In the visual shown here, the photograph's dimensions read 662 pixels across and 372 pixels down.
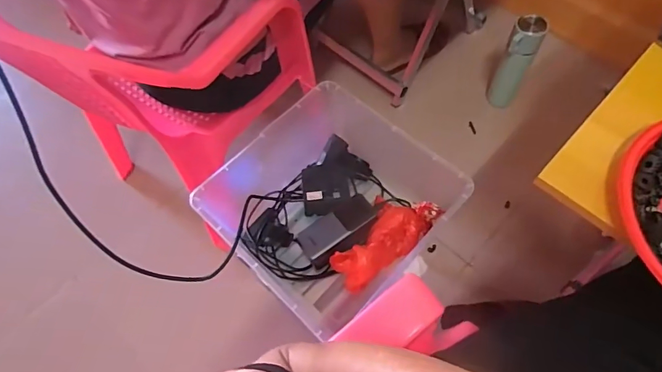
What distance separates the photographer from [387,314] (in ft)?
1.320

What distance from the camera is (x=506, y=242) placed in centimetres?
98.3

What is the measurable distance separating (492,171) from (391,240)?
1.397 feet

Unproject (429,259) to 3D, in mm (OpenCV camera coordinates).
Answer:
(212, 158, 944)

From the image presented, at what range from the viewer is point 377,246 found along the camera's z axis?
692mm

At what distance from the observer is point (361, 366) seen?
0.276 metres

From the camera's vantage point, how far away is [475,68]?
121.4cm

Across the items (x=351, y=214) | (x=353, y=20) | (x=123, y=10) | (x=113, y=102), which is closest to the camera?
(x=123, y=10)

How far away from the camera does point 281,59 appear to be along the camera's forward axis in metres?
0.738

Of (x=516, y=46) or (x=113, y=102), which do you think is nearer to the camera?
(x=113, y=102)

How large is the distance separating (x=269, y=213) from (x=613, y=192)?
504mm

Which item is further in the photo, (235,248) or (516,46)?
(516,46)

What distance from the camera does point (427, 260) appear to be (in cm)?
94.3

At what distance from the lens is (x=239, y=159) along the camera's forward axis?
0.688 m

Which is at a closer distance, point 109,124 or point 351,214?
point 351,214

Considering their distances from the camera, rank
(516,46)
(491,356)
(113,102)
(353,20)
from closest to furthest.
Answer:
(113,102)
(491,356)
(516,46)
(353,20)

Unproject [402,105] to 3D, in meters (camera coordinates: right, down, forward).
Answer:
(0.188, -0.212, 1.150)

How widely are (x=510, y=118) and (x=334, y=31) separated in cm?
51.9

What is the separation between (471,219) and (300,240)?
46.0cm

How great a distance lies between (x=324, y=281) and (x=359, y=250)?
0.104 metres

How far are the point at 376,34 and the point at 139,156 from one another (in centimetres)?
66.6

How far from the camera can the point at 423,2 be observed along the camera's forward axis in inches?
46.73

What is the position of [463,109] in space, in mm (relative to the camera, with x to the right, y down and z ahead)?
(348, -200, 1148)
